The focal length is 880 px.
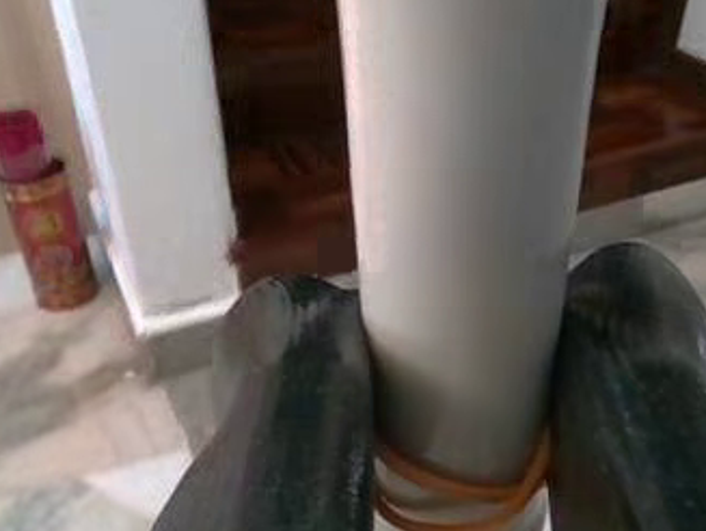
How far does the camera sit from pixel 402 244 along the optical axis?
0.077 m

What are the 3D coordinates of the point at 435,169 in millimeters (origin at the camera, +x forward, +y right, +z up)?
(72, 7, 8)

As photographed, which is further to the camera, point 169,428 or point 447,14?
point 169,428

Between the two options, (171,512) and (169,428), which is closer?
(171,512)

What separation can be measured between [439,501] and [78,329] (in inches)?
52.09

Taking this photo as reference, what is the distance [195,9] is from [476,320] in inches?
38.70

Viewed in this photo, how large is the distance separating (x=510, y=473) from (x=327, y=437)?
2.9 cm

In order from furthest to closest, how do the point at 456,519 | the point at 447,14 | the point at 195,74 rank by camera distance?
1. the point at 195,74
2. the point at 456,519
3. the point at 447,14

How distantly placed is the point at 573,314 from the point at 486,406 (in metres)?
0.012

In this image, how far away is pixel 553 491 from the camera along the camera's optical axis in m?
0.083

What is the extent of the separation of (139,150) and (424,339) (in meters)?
1.023

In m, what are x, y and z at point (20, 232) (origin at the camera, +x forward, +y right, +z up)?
(1.319, -0.487, 0.050)

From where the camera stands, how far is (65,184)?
1301 mm

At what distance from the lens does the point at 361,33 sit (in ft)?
0.227

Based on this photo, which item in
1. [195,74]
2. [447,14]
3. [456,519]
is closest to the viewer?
[447,14]

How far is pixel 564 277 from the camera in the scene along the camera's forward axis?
8.4cm

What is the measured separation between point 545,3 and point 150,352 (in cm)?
118.4

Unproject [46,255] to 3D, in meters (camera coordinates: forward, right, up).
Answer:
(1.330, -0.454, 0.016)

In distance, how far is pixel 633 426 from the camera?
69 mm

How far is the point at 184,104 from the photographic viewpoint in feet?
3.445

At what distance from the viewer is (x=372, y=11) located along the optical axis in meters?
0.067

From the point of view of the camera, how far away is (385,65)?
0.069 meters

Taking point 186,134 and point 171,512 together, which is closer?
point 171,512
